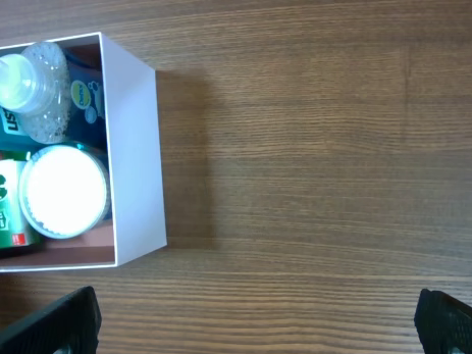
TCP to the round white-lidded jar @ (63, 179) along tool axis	186 mm
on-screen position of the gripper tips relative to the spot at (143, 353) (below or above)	above
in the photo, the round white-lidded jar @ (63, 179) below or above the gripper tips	above
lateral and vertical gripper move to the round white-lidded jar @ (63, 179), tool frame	175 mm to the left, then 44 mm down
